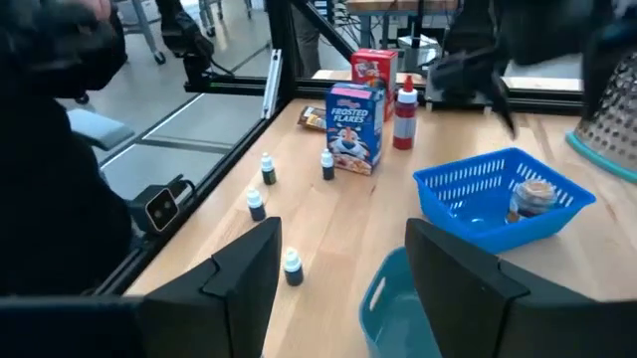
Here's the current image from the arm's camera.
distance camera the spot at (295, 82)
About 72.9 cm

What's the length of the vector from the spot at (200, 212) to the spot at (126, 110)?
About 293.2 cm

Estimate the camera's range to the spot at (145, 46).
About 424.0 cm

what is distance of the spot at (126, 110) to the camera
About 286.4 cm

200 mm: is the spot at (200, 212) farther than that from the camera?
Yes

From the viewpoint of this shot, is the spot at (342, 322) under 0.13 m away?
No

